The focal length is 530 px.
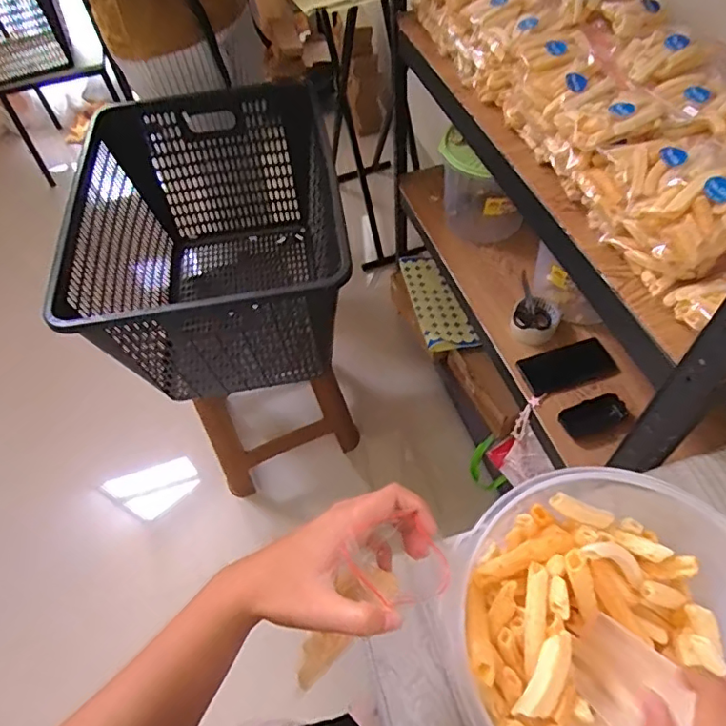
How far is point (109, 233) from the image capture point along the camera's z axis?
3.351ft

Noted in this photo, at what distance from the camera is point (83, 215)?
0.934m

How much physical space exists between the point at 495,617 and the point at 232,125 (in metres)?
1.113

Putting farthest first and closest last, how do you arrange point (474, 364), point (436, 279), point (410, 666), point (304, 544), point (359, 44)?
point (359, 44) > point (436, 279) > point (474, 364) > point (410, 666) > point (304, 544)

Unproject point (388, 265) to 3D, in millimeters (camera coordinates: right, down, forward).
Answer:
(91, -352, 1921)

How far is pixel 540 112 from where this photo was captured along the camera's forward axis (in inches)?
27.43

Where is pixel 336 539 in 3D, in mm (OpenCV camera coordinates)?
(-16, 107, 321)

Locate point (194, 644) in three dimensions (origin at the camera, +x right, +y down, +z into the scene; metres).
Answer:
(-0.101, 0.169, 0.320)

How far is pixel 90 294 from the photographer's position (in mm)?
881

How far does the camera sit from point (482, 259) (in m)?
1.188

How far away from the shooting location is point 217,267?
1.295 meters

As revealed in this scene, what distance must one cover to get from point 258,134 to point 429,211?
438mm

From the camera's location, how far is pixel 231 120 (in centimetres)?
114.4

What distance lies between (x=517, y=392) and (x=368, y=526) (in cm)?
74.5

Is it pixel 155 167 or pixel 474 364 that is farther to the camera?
pixel 474 364

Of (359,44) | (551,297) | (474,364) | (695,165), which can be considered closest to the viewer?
(695,165)

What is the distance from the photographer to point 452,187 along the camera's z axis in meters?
1.192

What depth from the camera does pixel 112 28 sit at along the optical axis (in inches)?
47.83

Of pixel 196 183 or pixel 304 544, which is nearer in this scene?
pixel 304 544

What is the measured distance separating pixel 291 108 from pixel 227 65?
11.94 inches

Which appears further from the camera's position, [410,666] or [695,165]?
[695,165]

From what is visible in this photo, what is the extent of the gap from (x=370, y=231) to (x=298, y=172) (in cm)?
65.5

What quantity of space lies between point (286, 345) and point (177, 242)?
0.570 meters
